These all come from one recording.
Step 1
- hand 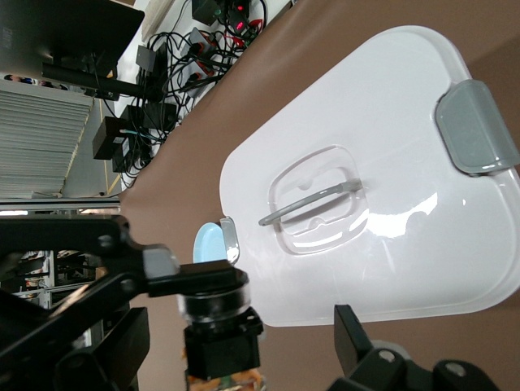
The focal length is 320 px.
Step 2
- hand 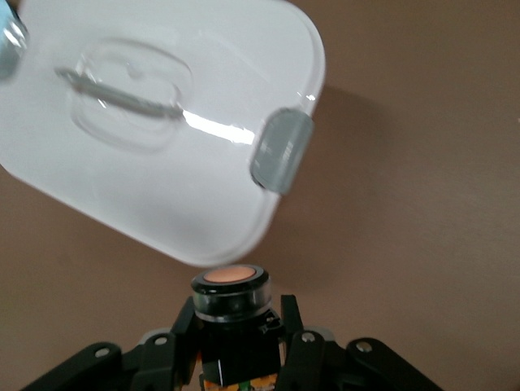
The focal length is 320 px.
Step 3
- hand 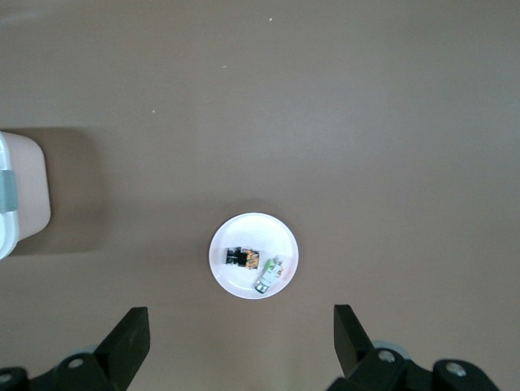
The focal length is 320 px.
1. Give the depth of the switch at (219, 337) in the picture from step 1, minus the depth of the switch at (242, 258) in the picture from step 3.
-48.6 centimetres
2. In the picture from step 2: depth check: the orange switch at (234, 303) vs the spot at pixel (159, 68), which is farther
the spot at pixel (159, 68)
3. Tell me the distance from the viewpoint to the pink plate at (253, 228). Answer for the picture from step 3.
approximately 65.7 centimetres
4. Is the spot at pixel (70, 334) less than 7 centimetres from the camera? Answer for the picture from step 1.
nope
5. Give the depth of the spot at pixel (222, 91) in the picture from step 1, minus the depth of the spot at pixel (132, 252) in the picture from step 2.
28.3 centimetres
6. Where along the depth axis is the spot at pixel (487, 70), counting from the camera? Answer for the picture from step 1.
approximately 33.7 centimetres
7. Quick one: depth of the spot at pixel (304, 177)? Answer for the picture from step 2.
approximately 40.0 centimetres
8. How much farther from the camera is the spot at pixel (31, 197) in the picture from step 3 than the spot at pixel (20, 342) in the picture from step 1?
43.4 centimetres
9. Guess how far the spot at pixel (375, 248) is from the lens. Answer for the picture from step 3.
approximately 67.7 centimetres
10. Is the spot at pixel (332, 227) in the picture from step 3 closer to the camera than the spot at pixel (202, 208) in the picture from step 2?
nope
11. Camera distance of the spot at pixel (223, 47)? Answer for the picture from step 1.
approximately 74.2 centimetres
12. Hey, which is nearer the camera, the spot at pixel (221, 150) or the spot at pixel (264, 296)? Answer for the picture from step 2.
the spot at pixel (264, 296)
